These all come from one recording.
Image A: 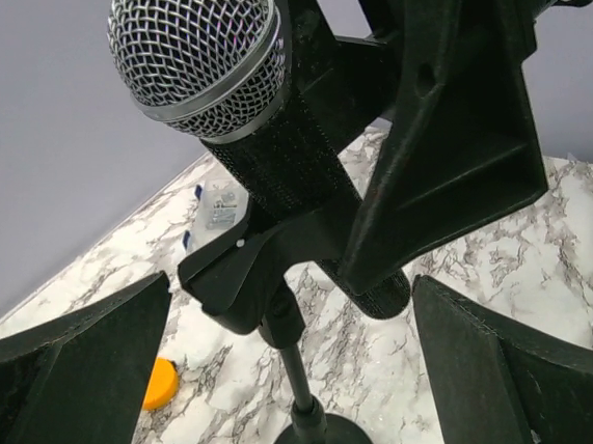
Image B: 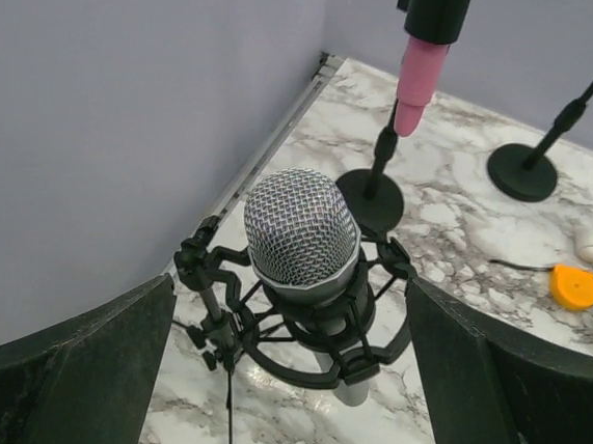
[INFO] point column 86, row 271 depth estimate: 42 cm
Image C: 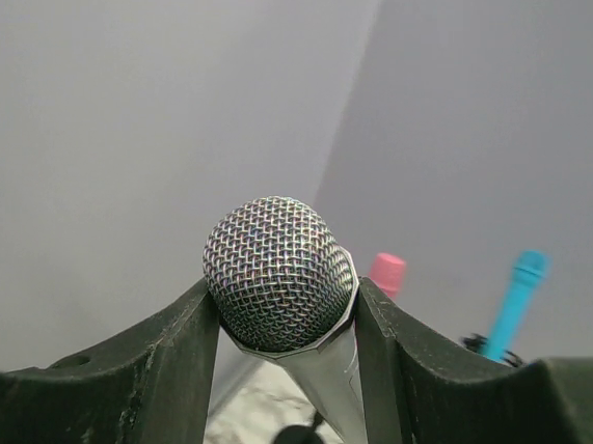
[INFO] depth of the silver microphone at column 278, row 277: 11 cm
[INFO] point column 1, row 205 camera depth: 28 cm
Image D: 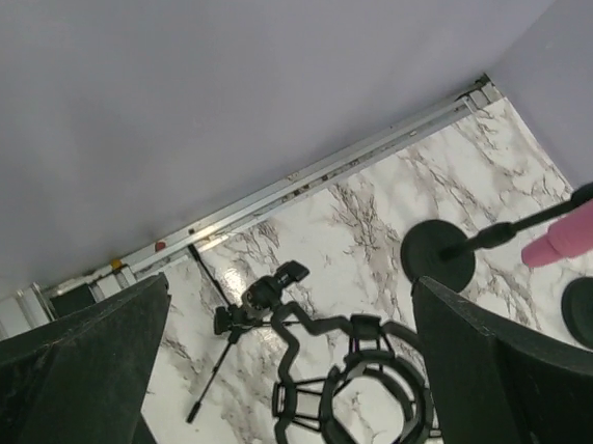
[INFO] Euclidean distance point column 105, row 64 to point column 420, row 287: 19 cm
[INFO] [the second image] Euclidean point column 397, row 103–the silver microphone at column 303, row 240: 28 cm
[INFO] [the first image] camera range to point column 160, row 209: 73 cm
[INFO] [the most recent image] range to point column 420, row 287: 14 cm
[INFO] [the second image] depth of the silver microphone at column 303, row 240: 16 cm
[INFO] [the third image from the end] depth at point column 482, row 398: 8 cm
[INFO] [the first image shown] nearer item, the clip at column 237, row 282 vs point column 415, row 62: Point column 415, row 62
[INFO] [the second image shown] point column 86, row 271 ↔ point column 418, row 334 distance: 38 cm
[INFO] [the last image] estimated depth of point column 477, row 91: 69 cm
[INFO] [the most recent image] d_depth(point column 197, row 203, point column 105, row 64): 26 cm
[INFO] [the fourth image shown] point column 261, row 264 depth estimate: 51 cm
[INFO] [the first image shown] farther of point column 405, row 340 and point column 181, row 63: Point column 405, row 340
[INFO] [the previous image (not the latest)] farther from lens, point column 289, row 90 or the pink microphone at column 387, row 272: Point column 289, row 90
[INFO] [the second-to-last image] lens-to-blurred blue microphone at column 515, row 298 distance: 61 cm
